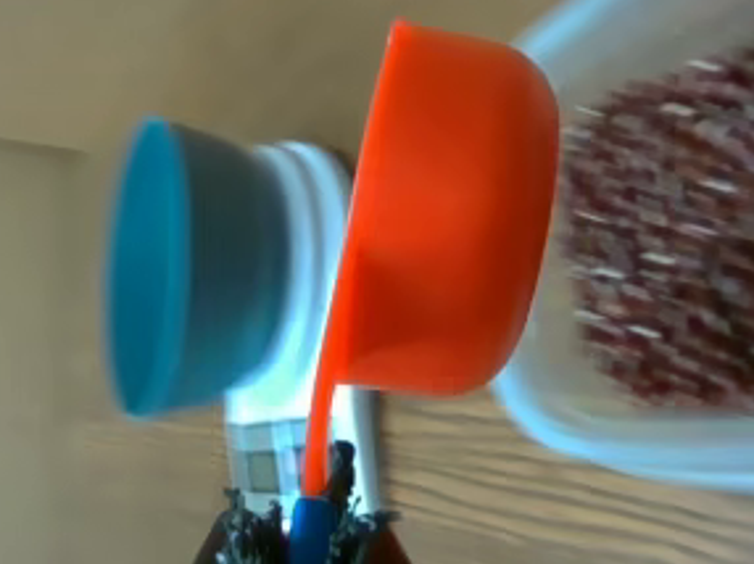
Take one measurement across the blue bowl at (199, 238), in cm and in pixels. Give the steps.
True size ≈ 13.9 cm
Edge pixels: (196, 133), (196, 404)
Size in pixels = 404 - 133 = 271 px
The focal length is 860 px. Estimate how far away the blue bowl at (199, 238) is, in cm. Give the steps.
Distance from the camera = focal length × true size / size in pixels = 860 × 13.9 / 271 = 44.1 cm
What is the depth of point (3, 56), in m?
0.91
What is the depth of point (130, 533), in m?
0.81
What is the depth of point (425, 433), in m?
0.40
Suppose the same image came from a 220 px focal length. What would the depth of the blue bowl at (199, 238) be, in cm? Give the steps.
Distance from the camera = focal length × true size / size in pixels = 220 × 13.9 / 271 = 11.3 cm
